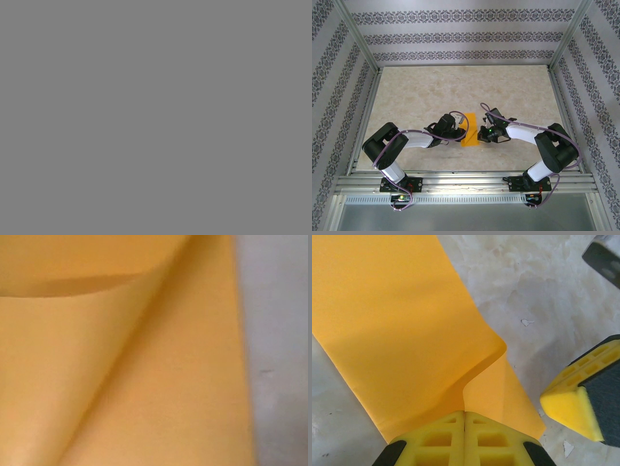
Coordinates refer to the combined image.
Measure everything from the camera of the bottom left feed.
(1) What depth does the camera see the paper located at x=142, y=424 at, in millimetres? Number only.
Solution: 115
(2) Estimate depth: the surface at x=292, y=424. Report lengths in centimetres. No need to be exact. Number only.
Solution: 9
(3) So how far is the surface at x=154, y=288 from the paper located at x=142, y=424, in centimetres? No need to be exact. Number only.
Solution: 4
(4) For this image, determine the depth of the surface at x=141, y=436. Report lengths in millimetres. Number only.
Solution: 117
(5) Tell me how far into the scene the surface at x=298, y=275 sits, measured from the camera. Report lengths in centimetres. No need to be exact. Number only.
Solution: 8
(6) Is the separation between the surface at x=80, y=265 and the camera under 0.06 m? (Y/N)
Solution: N.
